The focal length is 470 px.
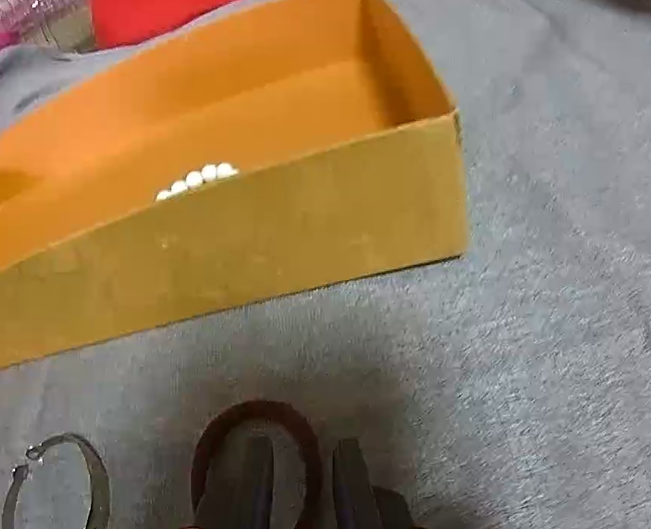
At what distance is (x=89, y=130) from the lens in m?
0.32

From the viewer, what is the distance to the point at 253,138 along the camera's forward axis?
0.27 meters

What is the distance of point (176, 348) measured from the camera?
0.602ft

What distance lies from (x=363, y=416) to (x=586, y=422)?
7.3cm

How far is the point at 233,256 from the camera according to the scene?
0.17m

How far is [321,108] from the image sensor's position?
0.896 ft

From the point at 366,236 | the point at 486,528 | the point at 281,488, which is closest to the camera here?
the point at 486,528

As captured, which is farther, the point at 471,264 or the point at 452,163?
the point at 471,264

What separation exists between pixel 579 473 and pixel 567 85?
0.705 ft

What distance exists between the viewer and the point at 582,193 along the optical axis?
0.596 feet

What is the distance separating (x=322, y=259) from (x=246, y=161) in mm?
112

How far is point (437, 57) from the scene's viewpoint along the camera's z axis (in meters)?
0.29

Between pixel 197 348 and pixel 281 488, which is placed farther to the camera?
pixel 197 348

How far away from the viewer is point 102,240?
152 mm

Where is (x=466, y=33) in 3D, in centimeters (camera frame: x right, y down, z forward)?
(10.2, -17.0, 29.9)

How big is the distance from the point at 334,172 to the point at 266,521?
100mm

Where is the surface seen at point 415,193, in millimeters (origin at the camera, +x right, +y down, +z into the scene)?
(29, -24, 149)
